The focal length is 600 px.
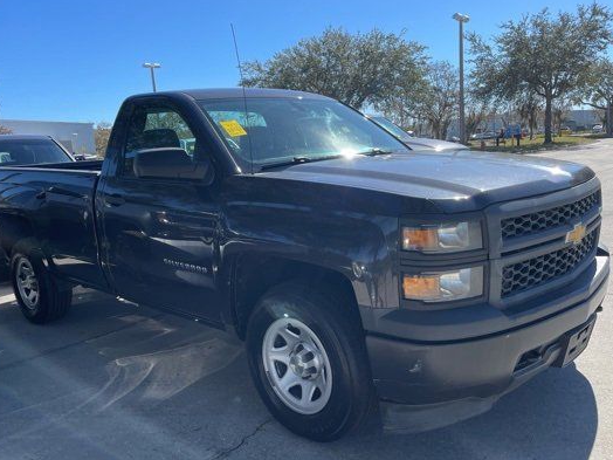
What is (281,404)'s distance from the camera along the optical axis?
10.8 feet

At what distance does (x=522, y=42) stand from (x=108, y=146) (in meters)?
38.0

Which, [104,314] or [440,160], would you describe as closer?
[440,160]

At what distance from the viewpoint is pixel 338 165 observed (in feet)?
11.2

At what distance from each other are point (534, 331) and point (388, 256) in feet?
2.58

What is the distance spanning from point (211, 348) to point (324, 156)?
74.0 inches

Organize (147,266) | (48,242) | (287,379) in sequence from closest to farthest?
1. (287,379)
2. (147,266)
3. (48,242)

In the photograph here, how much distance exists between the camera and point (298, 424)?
3.22 m

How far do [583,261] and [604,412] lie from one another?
0.87m

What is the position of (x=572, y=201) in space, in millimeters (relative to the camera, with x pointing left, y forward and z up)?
(-1367, 3062, 144)

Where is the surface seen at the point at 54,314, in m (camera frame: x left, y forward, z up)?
(2.28, 5.51, -0.76)

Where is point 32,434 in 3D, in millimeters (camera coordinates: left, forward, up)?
(1588, 3519, -1186)

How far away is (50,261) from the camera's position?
515cm

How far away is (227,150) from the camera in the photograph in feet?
11.6

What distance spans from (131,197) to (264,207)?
1338 millimetres

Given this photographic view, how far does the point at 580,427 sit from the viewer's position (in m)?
3.21

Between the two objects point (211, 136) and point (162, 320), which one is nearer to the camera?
point (211, 136)

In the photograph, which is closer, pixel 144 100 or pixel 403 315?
pixel 403 315

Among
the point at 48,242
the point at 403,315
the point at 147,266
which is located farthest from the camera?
the point at 48,242

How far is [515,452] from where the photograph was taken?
119 inches

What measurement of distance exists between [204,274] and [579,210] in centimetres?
214

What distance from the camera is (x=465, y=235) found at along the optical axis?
2631 mm

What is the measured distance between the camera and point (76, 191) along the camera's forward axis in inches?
185
